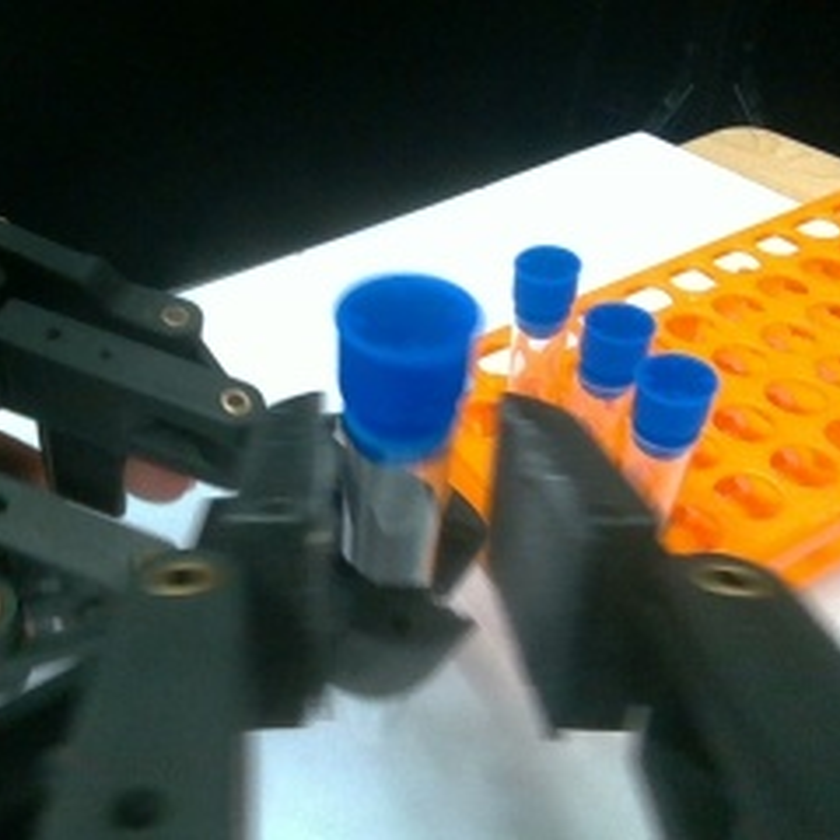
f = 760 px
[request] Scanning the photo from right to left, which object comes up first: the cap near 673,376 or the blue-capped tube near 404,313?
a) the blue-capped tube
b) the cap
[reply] b
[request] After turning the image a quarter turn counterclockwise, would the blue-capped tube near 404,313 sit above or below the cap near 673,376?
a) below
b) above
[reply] a
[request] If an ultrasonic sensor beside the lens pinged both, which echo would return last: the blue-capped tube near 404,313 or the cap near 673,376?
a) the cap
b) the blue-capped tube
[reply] a
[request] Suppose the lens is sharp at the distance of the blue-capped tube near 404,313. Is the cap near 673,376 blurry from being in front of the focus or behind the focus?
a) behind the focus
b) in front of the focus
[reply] a
